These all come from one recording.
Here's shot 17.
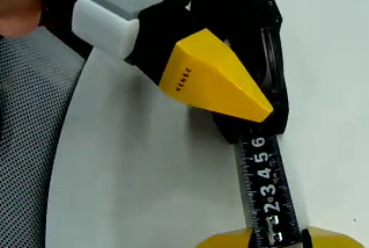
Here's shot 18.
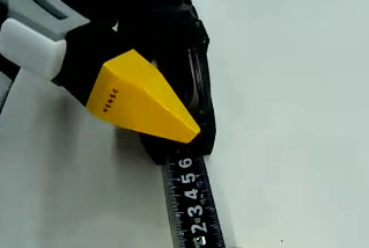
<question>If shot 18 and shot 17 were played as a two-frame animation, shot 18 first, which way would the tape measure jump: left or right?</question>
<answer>right</answer>
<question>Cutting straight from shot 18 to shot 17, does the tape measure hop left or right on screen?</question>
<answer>right</answer>
